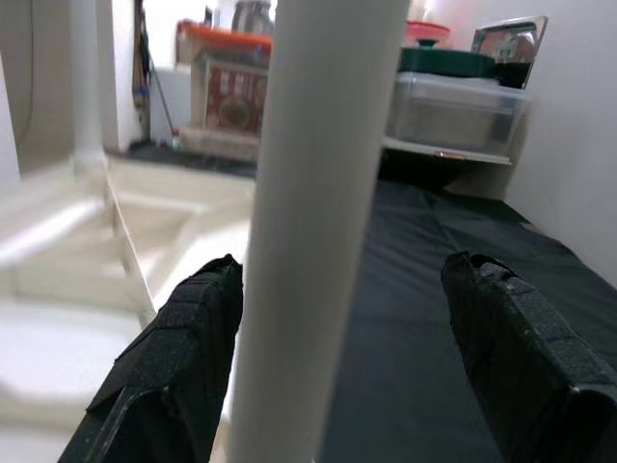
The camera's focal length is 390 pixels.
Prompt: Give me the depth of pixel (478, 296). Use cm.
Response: 8.1

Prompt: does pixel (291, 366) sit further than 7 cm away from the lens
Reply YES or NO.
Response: YES

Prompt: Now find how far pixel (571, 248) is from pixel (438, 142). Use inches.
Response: 13.0

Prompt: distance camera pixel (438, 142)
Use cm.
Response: 84.8

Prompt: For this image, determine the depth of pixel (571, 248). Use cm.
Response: 70.1

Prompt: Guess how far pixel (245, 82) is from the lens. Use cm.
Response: 114.8

